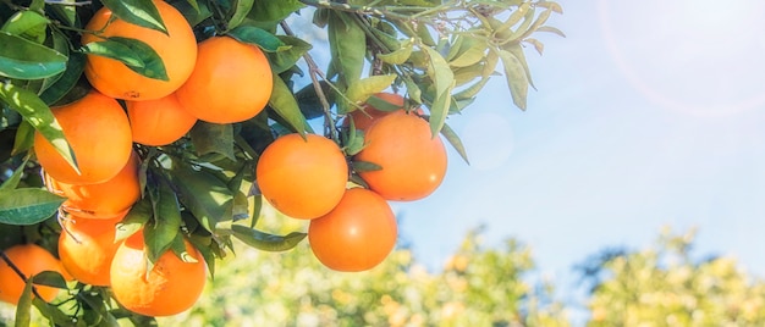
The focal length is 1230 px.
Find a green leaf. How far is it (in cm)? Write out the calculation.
Pixel: (440, 89)
Opposite edges: (435, 50), (438, 133)
Size in the image = √((438 − 435)² + (133 − 50)²) = 83 px
True size ≈ 6.7 cm
Depth = focal length × true size / size in the image = 1230 × 6.7 / 83 = 99.3 cm
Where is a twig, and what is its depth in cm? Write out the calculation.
Pixel: (317, 87)
Opposite edges: (282, 21), (337, 138)
Size in the image = √((337 − 282)² + (138 − 21)²) = 129 px
True size ≈ 11.2 cm
Depth = focal length × true size / size in the image = 1230 × 11.2 / 129 = 106.8 cm
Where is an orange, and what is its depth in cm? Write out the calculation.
Pixel: (88, 140)
Opposite edges: (50, 176), (121, 107)
Size in the image = √((121 − 50)² + (176 − 107)²) = 99 px
True size ≈ 7.6 cm
Depth = focal length × true size / size in the image = 1230 × 7.6 / 99 = 94.4 cm
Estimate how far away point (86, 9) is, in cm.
98.7
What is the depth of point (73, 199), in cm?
103.4
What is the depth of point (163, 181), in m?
1.075
